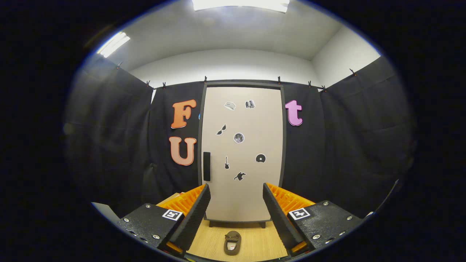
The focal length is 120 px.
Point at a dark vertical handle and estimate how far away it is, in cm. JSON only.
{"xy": [206, 166], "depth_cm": 45.2}
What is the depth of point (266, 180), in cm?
45.9
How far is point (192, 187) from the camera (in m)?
0.955
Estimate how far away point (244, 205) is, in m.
0.459
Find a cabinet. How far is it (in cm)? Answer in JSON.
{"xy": [242, 153], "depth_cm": 46.9}
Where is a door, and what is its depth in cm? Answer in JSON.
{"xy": [251, 124], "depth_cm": 47.7}
